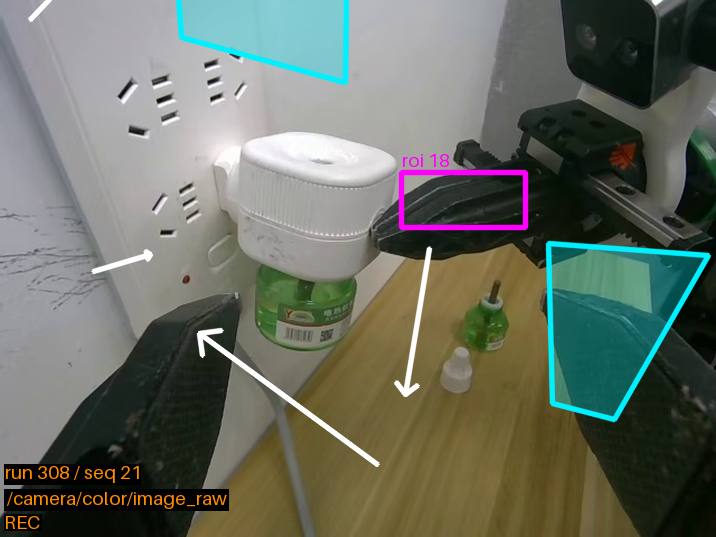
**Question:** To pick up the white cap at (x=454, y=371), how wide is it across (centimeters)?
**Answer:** 2.5

